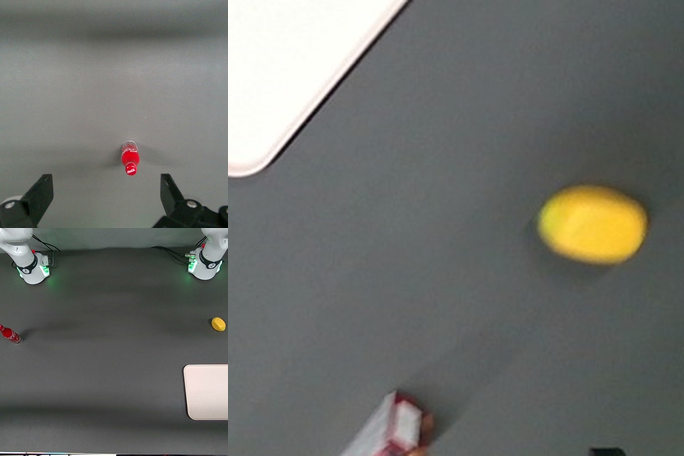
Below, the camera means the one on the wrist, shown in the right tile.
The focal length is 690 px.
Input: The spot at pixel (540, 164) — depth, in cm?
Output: 56.8cm.
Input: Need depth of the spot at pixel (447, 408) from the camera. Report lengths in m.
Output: 0.624m.
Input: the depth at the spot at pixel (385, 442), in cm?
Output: 59.2cm.
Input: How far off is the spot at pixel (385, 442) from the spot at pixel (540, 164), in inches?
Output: 10.7in.
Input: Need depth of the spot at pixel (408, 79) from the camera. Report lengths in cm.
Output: 54.4cm.
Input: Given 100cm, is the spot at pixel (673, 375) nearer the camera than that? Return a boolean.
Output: True
